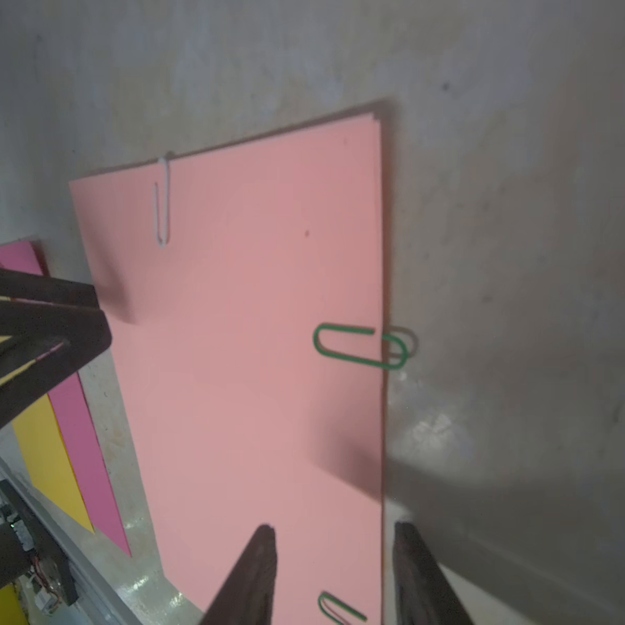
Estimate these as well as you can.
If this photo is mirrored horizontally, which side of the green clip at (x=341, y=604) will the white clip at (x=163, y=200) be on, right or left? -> right
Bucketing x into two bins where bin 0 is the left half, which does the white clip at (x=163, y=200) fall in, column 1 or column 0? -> column 0
